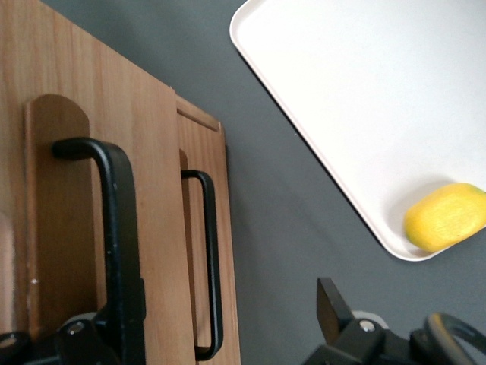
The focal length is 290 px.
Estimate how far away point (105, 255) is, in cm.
11.6
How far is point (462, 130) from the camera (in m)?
0.31
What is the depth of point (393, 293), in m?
0.33
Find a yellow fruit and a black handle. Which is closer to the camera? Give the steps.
Yellow fruit: pixel (449, 214), depth ≈ 27.4 cm
Black handle: pixel (125, 296), depth ≈ 11.4 cm
Compare the depths: 11.4 < 27.4
Answer: black handle
